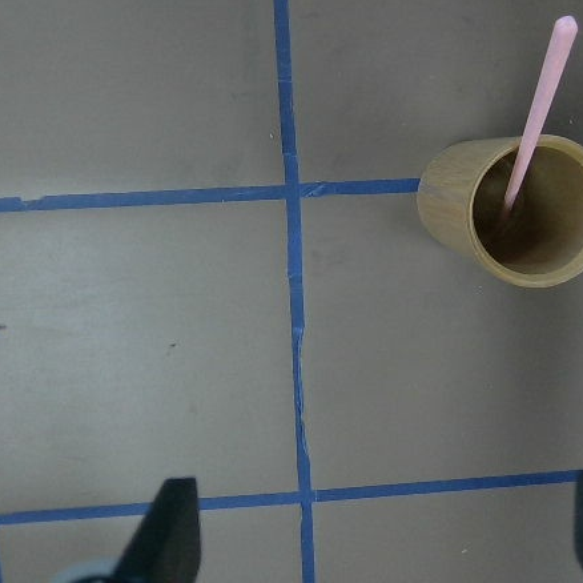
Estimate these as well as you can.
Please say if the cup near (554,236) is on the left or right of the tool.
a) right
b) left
a
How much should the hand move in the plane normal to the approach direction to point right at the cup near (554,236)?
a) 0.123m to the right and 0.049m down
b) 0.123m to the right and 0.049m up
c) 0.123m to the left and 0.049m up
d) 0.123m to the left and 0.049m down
b
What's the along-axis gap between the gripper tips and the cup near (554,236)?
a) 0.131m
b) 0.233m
b
